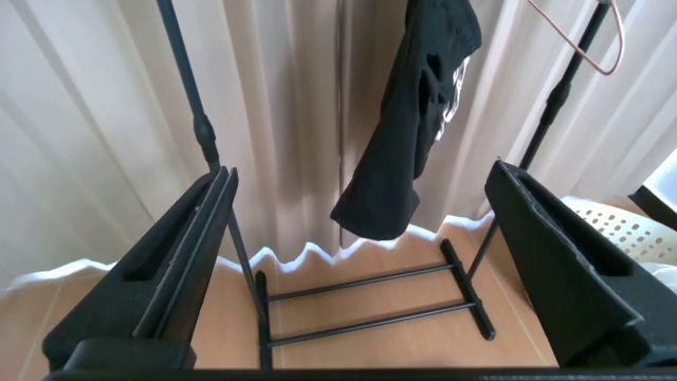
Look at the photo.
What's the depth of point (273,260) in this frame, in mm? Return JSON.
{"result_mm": 1405}
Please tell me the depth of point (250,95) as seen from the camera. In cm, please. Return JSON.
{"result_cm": 82.7}
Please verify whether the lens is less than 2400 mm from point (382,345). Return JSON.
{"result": true}
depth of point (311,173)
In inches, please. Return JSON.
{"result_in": 43.8}
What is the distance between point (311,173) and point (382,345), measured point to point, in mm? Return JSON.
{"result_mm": 642}
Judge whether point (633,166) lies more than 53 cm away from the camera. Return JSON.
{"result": true}
